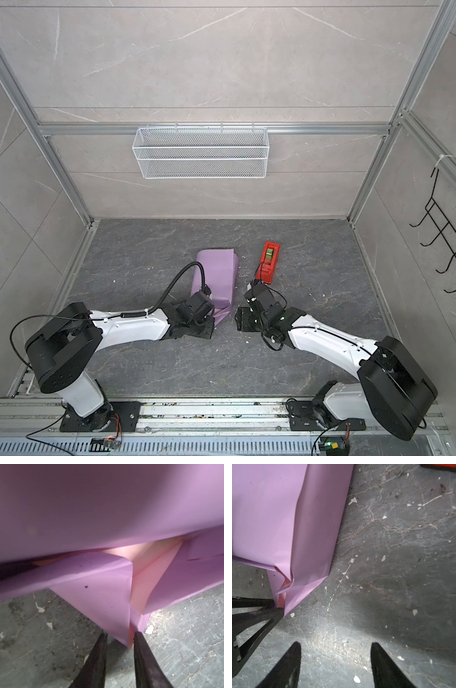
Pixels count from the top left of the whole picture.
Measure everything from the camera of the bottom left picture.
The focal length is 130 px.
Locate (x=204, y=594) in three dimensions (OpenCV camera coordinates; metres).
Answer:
(0.083, 0.016, 0.107)

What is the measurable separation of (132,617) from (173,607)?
0.132 ft

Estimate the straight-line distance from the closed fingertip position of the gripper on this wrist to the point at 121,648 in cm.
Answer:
1.0

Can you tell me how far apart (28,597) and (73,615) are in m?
0.032

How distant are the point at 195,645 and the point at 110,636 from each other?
0.078 meters

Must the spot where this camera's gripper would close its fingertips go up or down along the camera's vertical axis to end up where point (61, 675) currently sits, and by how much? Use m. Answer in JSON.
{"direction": "down", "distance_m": 0.022}

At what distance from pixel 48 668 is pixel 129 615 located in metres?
0.069

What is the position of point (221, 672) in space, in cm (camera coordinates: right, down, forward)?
(10.5, 8.6, 11.6)

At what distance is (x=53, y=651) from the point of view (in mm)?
96

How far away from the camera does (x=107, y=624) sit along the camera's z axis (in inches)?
3.61

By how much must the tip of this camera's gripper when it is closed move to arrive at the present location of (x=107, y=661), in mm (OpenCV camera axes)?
(-10, 16, 6)

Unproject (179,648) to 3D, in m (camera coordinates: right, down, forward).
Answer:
(0.060, 0.060, 0.108)

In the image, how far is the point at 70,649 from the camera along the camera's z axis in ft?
0.320

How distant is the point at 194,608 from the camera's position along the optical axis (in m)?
0.107

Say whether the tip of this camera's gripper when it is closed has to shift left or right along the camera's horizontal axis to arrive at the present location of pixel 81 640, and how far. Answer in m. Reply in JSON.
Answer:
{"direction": "left", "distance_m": 0.029}

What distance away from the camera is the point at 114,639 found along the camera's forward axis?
3.98 inches

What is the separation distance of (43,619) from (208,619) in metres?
0.137

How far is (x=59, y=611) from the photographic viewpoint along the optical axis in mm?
95

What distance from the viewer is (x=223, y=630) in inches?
4.42

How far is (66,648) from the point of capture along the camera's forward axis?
97 mm

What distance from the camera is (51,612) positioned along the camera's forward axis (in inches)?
3.70

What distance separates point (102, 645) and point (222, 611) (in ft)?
0.372
